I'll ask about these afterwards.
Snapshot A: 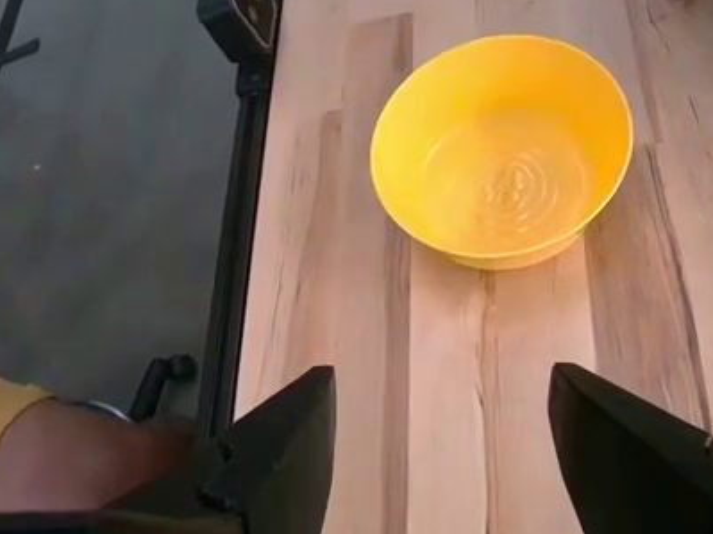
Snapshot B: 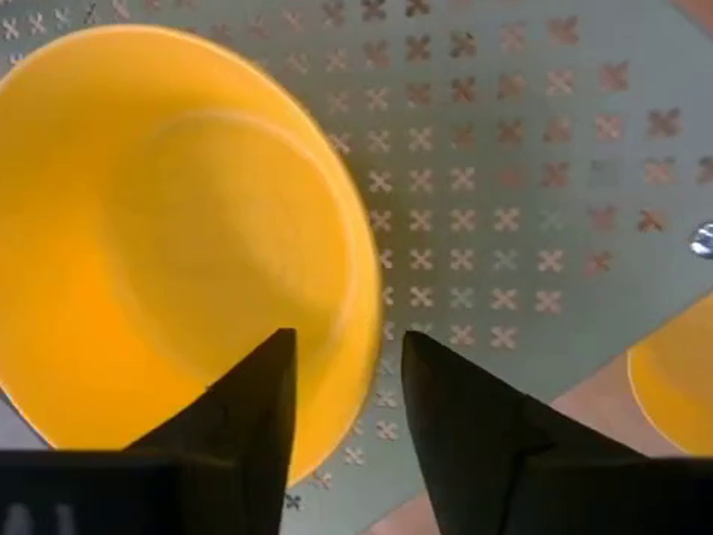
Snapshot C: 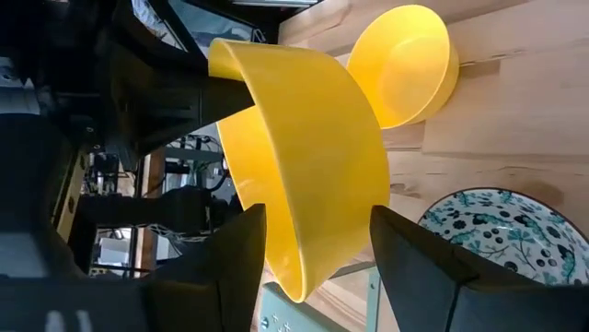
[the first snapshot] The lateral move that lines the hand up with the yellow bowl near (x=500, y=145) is 4.7 cm right.
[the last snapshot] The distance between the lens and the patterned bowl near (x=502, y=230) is 23.8 cm.
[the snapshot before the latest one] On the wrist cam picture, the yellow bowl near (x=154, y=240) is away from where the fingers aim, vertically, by 1.3 cm up.
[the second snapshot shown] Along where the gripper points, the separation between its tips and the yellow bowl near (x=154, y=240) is 5.0 cm.
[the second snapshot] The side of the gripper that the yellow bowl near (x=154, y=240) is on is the left.
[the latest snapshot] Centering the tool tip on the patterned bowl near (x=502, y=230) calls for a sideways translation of 15.5 cm right.
